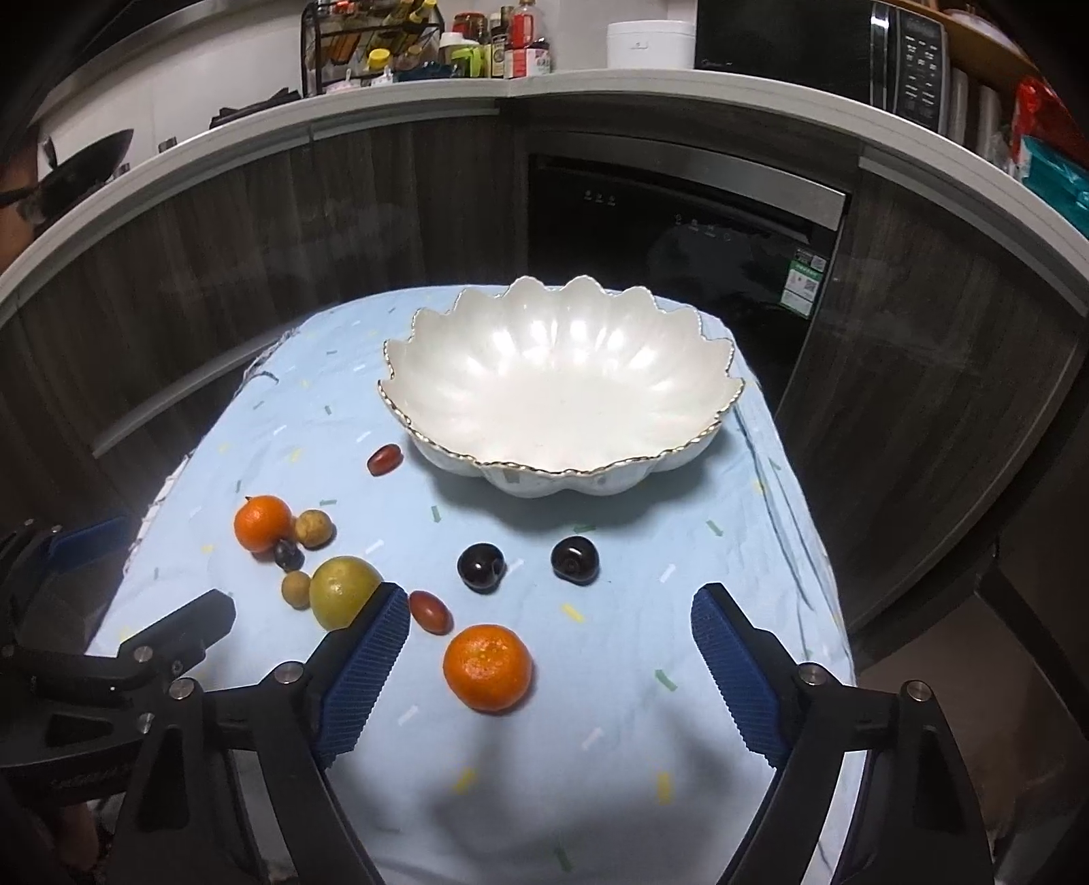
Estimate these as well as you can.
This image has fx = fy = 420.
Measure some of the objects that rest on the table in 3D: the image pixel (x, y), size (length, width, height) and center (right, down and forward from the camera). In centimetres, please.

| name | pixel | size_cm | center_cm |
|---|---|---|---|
| dark blueberry | [480, 566] | [2.7, 2.2, 2.0] | [-3.7, 7.5, 23.2] |
| dark blueberry | [575, 559] | [2.7, 2.2, 1.8] | [1.8, 7.1, 23.6] |

